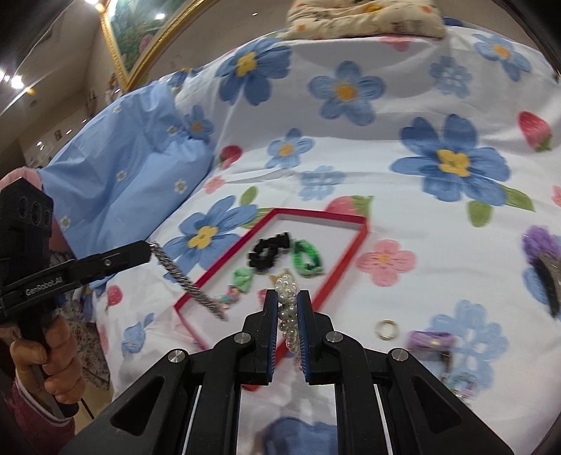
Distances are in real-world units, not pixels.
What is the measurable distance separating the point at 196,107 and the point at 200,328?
0.735 m

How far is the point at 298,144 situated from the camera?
1.773 ft

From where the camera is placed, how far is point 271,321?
9.1 centimetres

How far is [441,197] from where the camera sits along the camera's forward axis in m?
0.298

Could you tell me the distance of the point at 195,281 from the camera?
0.376 meters

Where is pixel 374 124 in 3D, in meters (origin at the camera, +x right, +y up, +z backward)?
(0.210, 0.271, -0.423)

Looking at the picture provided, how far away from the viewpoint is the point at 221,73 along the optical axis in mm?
509

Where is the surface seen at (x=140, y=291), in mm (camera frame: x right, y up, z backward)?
(-338, -119, -414)

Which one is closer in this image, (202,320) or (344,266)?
(344,266)

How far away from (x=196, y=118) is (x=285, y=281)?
799 millimetres

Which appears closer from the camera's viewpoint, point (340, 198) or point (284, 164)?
point (340, 198)

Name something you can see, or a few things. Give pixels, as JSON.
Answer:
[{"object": "ring", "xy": [386, 329]}, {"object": "silver chain", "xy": [185, 280]}, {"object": "pearl bracelet", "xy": [288, 290]}]

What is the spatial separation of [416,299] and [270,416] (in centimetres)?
20.1

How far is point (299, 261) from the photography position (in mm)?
328

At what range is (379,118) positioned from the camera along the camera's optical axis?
0.408 m

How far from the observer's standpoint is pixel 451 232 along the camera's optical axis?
0.248 metres

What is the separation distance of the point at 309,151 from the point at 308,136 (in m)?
0.050

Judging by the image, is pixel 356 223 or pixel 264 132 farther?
pixel 264 132
